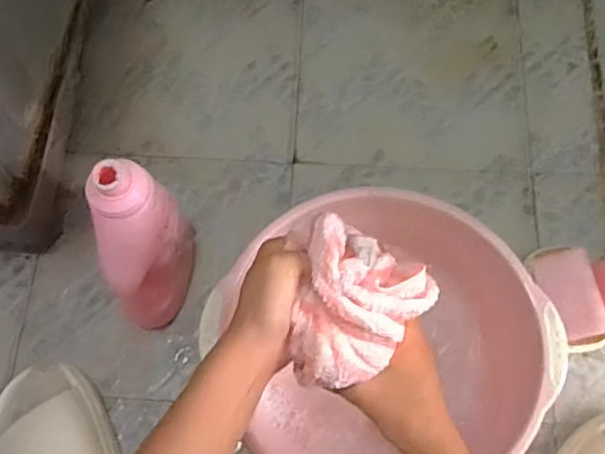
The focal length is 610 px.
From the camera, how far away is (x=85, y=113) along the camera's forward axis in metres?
0.789

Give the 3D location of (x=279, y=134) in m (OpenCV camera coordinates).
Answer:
(-0.030, -0.122, 0.803)

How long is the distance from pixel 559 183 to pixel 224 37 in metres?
0.491

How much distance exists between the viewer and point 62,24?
0.717m

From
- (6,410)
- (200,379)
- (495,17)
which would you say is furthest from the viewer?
(495,17)

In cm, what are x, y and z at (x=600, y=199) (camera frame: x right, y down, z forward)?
(37.3, -3.5, 77.5)

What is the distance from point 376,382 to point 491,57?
1.898 feet

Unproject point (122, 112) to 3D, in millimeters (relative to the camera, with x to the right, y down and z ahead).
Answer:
(-238, -152, 810)

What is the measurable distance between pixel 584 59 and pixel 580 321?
0.392 m

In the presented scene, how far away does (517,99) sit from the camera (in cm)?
82.6

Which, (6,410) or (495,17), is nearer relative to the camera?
(6,410)

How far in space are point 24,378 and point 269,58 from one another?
507 mm

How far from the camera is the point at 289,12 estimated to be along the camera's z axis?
2.861 ft

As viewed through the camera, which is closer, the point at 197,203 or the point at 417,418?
the point at 417,418

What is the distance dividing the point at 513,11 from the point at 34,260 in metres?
0.728

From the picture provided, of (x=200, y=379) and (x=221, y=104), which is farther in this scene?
(x=221, y=104)

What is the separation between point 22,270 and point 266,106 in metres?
0.368

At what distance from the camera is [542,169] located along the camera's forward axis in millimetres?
790

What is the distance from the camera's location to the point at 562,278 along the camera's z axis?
67.6 centimetres

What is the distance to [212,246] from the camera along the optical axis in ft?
2.428

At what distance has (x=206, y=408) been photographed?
14.99 inches

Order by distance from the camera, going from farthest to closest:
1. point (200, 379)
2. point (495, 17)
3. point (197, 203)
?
point (495, 17), point (197, 203), point (200, 379)

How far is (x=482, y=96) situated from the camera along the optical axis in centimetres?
82.7
